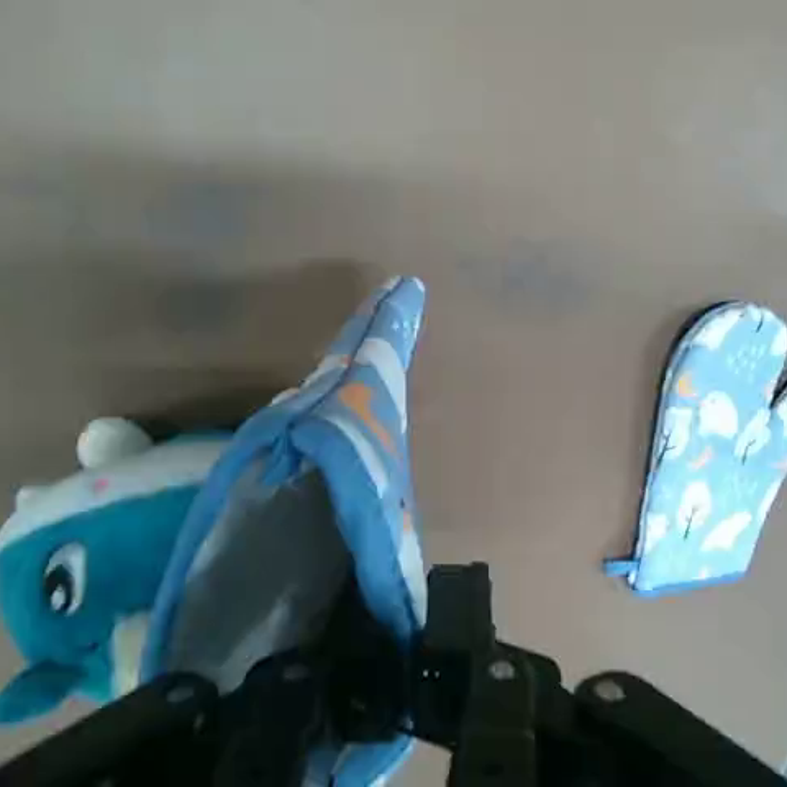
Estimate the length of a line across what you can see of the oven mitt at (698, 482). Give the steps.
Physical size: about 25.8 cm
Edge pixels: (646, 594), (777, 317)
Size in the image = sqrt((777 - 646)^2 + (594 - 317)^2) = 306 px
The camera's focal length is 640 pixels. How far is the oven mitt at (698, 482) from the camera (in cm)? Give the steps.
Distance = focal length * physical size / size in the image = 640 * 25.8 / 306 = 54.0 cm
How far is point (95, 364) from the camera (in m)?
0.353
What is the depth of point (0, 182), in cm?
30.7
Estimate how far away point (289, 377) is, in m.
0.393
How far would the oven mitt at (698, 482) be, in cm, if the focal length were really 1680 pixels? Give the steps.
Distance = focal length * physical size / size in the image = 1680 * 25.8 / 306 = 141.6 cm
